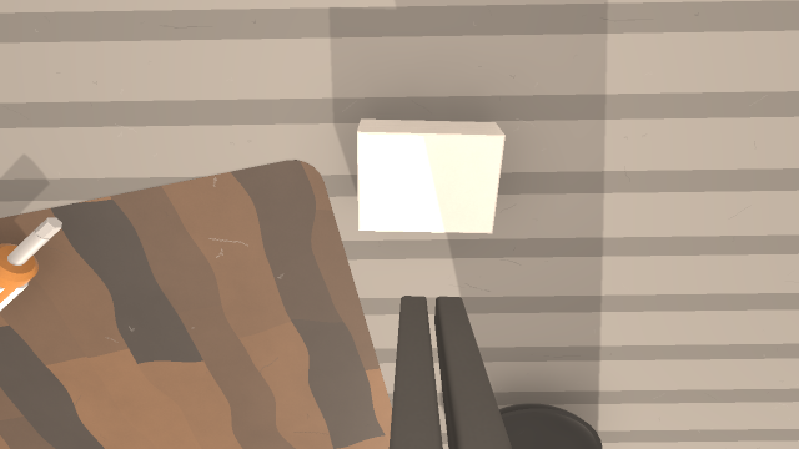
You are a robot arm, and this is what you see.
What's the horizontal offset of the screwdriver near (21, 260) from the tool tip in this view? Tell me briefly. Answer: Around 20.2 cm to the left.
what in-plane offset gets the end effector aligned with the spot at (769, 122) in the wrist cam view
Answer in a sentence. Answer: Move 17.2 cm to the right and 1.7 cm up to align with the spot at (769, 122).
displacement to the bowl near (547, 428), fingertip origin, gripper axes
Answer in a sentence. Answer: Travel 9.4 cm to the right, 19.1 cm down and 12.3 cm forward.
